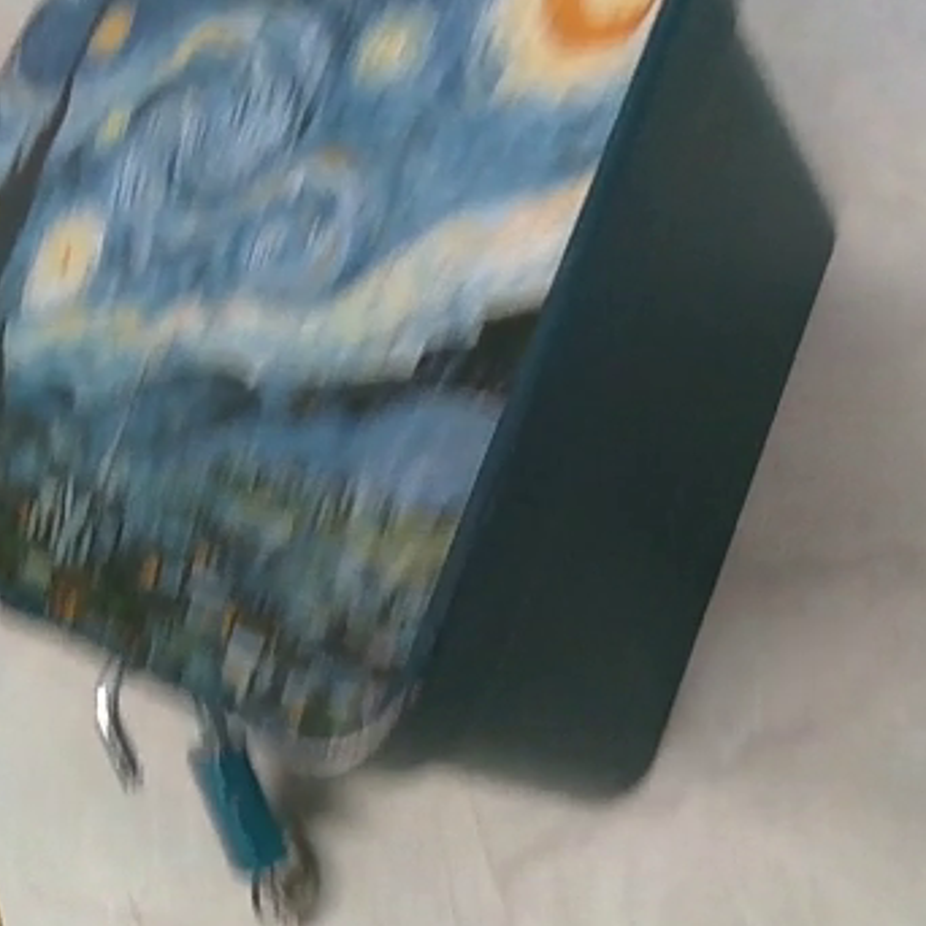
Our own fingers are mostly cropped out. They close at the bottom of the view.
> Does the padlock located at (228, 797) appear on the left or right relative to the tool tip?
left
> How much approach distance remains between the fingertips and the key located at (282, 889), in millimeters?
about 91 mm
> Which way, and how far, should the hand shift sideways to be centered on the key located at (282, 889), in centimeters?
left 4.8 cm
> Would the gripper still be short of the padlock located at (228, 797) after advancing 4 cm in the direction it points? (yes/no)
yes
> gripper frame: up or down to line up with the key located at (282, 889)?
down
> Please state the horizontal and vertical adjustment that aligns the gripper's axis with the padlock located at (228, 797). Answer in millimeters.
left 56 mm, down 71 mm
